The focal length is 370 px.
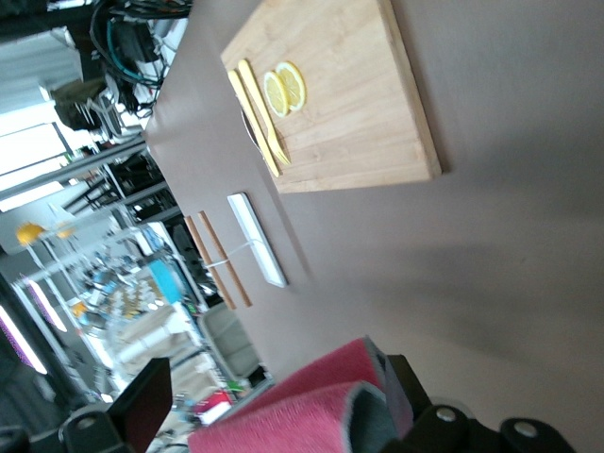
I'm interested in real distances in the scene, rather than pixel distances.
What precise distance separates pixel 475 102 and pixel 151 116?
111.5 centimetres

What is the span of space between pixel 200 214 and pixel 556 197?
0.654 m

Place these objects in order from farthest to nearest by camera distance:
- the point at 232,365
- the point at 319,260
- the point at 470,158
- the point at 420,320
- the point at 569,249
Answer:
1. the point at 232,365
2. the point at 319,260
3. the point at 420,320
4. the point at 470,158
5. the point at 569,249

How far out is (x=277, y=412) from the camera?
0.197 metres

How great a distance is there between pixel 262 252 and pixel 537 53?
0.690 metres

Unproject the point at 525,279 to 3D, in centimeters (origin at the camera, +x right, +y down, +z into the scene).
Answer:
(20.0, 4.7, 32.8)

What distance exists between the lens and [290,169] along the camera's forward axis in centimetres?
55.0

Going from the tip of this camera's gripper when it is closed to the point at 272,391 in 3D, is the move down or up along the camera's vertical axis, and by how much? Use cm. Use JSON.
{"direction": "down", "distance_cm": 4.2}

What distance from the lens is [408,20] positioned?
30.5 centimetres

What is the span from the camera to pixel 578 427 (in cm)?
35.7

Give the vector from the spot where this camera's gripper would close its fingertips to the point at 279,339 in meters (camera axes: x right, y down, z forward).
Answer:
(-0.066, 0.291, 0.986)

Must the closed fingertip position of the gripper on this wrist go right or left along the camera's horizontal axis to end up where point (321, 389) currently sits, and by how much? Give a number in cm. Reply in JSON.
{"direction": "right", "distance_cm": 2.0}

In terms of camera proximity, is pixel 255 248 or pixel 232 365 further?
pixel 232 365

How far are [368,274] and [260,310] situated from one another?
27.32 inches

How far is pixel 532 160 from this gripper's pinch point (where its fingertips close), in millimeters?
243

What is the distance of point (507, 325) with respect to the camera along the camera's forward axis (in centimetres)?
37.0

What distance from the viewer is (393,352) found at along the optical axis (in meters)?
0.591

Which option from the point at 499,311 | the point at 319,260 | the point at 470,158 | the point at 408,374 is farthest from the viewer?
the point at 319,260

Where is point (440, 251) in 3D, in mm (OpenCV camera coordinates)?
(149, 26, 399)

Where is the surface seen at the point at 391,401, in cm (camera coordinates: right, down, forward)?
(3.3, 6.7, 14.0)

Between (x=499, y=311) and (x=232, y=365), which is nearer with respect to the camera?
(x=499, y=311)

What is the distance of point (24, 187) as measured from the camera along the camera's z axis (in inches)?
49.97

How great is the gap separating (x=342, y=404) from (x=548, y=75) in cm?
24.6

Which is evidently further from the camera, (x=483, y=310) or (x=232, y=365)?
(x=232, y=365)

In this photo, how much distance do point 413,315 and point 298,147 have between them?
27.9cm

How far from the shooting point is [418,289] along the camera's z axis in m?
0.461

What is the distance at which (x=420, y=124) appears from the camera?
0.333 metres
